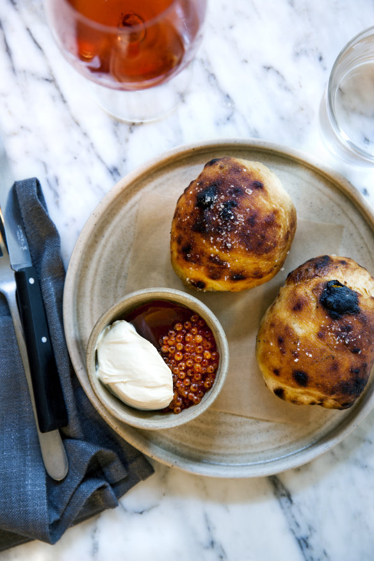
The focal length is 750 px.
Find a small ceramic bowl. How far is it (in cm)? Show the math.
Position in the image: (155, 415)
Endpoints: (139, 428), (173, 289)
Apparent size = √((173 - 139)² + (428 - 289)²) = 143 px
Physical size ≈ 8.8 cm
Distance from the camera = focal length × physical size / apparent size = 750 × 8.8 / 143 = 46.2 cm
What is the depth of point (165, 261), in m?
0.505
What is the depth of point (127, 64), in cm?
43.7
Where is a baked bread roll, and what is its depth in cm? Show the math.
Position in the image: (232, 226)
Endpoints: (198, 289), (262, 164)
Apparent size = √((262 - 198)² + (289 - 164)²) = 140 px
Physical size ≈ 8.7 cm
Distance from the camera = focal length × physical size / apparent size = 750 × 8.7 / 140 = 46.6 cm
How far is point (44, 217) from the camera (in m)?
0.515
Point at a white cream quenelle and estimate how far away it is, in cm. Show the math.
Position in the image: (133, 367)
Endpoints: (104, 329), (162, 407)
Apparent size = √((162 - 104)² + (407 - 329)²) = 97 px
Physical size ≈ 6.0 cm
Distance from the camera = focal length × physical size / apparent size = 750 × 6.0 / 97 = 46.4 cm
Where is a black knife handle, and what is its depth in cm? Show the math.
Position in the image: (40, 353)
Endpoints: (24, 268), (53, 430)
Apparent size = √((53 - 24)² + (430 - 268)²) = 165 px
Physical size ≈ 11.1 cm
Distance from the camera = focal length × physical size / apparent size = 750 × 11.1 / 165 = 50.5 cm
